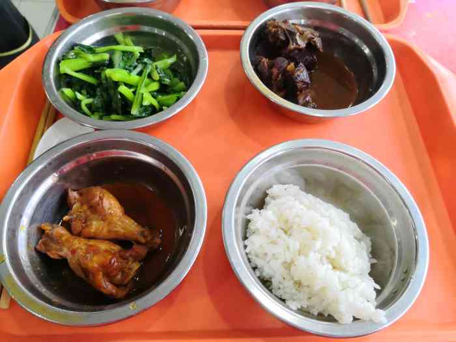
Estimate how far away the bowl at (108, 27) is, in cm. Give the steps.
Edge pixels: (42, 68), (208, 68)
Physical span ≈ 14.9 cm
Span in pixels = 208 - 42 = 166 px
Focal length ≈ 360 px
Distance from the camera = focal length * physical span / span in pixels = 360 * 14.9 / 166 = 32.3 cm
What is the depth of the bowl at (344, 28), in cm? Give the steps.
Edge pixels: (241, 62), (395, 62)
Physical span ≈ 14.4 cm
Span in pixels = 395 - 241 = 154 px
Distance from the camera = focal length * physical span / span in pixels = 360 * 14.4 / 154 = 33.7 cm
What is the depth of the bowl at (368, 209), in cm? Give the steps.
Edge pixels: (221, 235), (428, 236)
Physical span ≈ 15.0 cm
Span in pixels = sqrt((428 - 221)^2 + (236 - 235)^2) = 207 px
Distance from the camera = focal length * physical span / span in pixels = 360 * 15.0 / 207 = 26.1 cm
